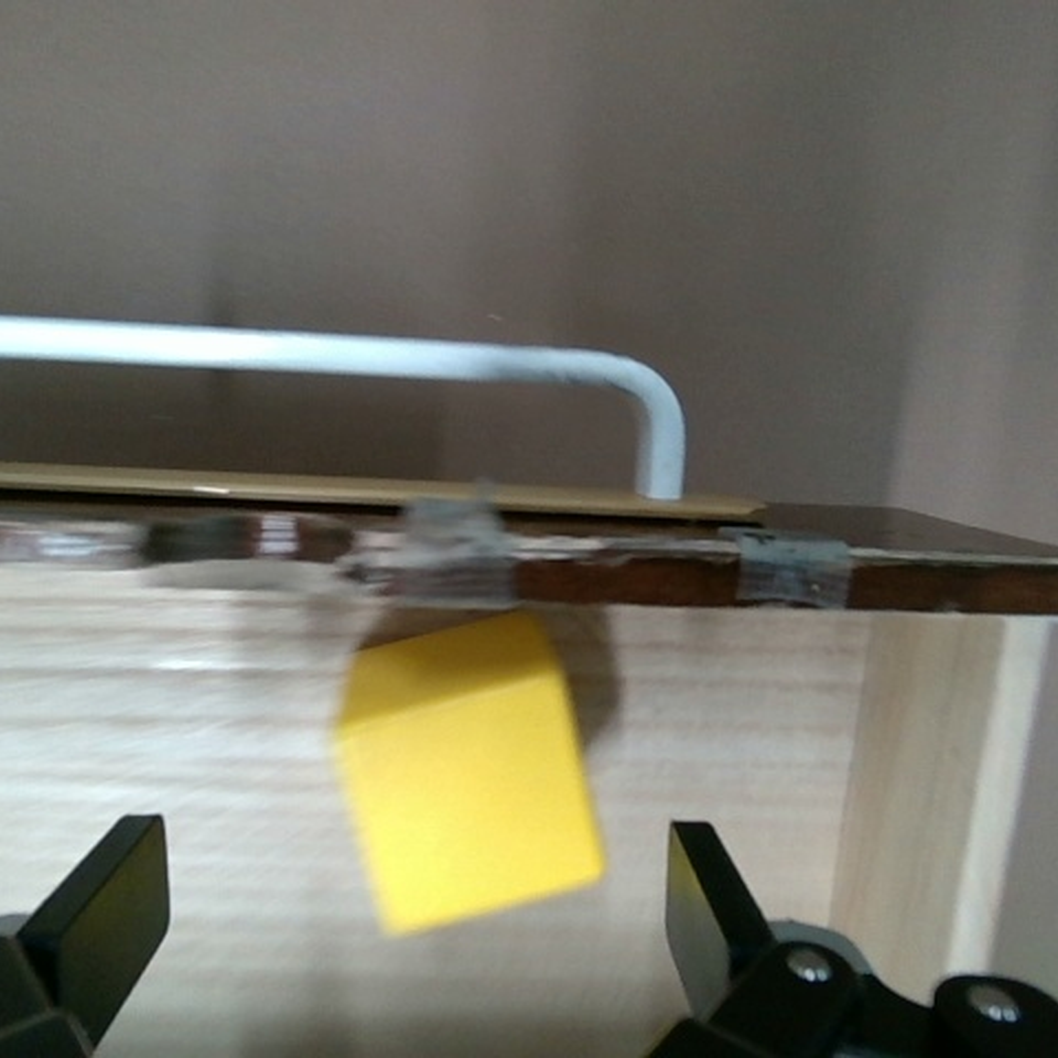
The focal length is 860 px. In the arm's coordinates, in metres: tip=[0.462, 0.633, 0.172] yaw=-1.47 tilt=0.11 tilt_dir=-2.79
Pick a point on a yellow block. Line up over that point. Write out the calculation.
Yellow block: pixel (463, 765)
Going straight down, the gripper lands at: (428, 777)
Error right in the picture ≈ 0.008 m
Error up in the picture ≈ 0.002 m
Picture right, in the arm's axes = (cos(yaw), sin(yaw)) = (cos(-1.47), sin(-1.47)) = (0.101, -0.995)
Picture up, in the arm's axes = (-sin(yaw), cos(yaw)) = (0.995, 0.101)
Move = error right × picture right + error up × picture up = 0.008 × (0.101, -0.995) + 0.002 × (0.995, 0.101) = (0.003, -0.008) m
New position = tip + move = (0.462, 0.633) + (0.003, -0.008) = (0.465, 0.625) m
Distance to move = √(0.003² + (-0.008)²) = 0.009 m
Lined up before moving (within 0.02 m)? 0.009 < 0.02, so yes
